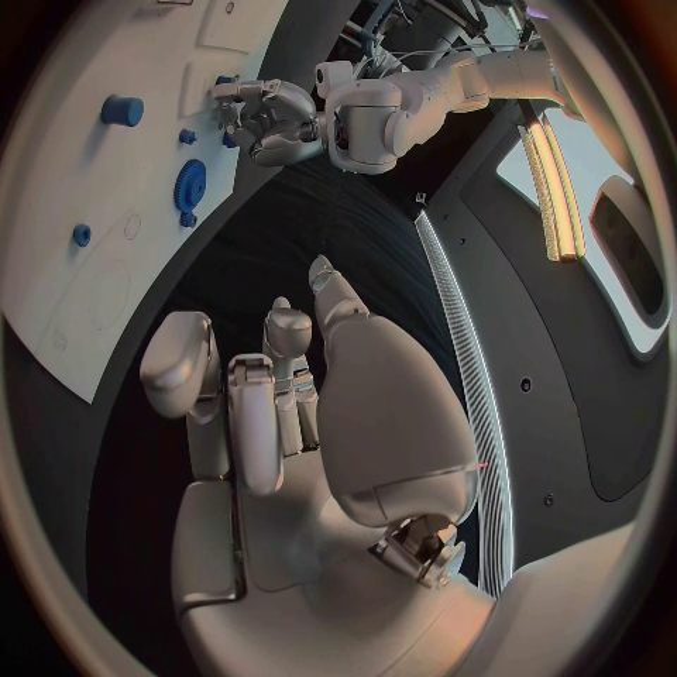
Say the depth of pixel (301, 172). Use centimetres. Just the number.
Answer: 141.5
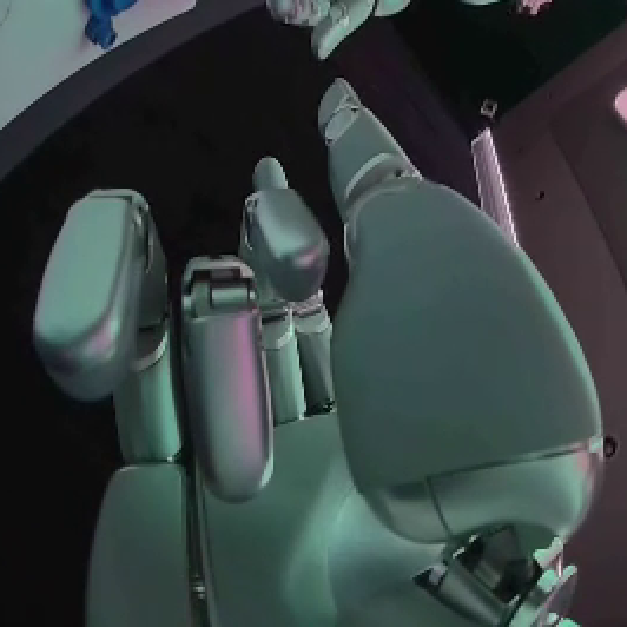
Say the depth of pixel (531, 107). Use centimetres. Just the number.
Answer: 210.0
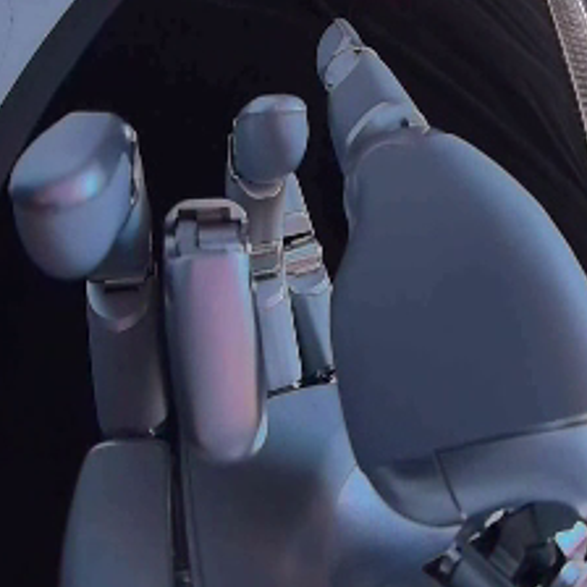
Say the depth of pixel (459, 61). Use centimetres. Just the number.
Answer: 99.9
